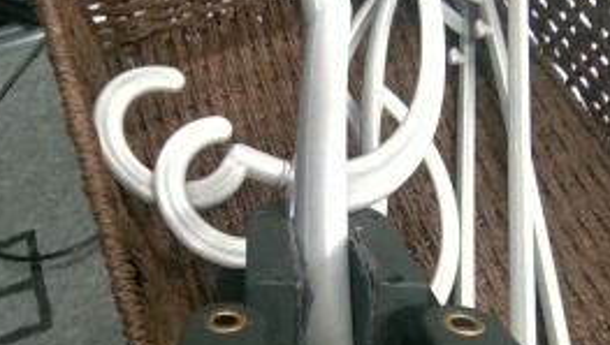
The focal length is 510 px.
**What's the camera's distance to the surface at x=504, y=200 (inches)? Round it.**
Around 11 in.

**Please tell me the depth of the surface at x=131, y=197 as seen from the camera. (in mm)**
Roughly 188 mm.

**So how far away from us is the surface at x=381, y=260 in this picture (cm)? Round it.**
Roughly 9 cm.

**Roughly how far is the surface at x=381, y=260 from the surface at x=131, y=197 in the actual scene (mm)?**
Approximately 129 mm.

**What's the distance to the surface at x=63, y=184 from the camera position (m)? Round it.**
Estimated at 1.10 m.

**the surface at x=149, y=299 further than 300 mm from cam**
nope

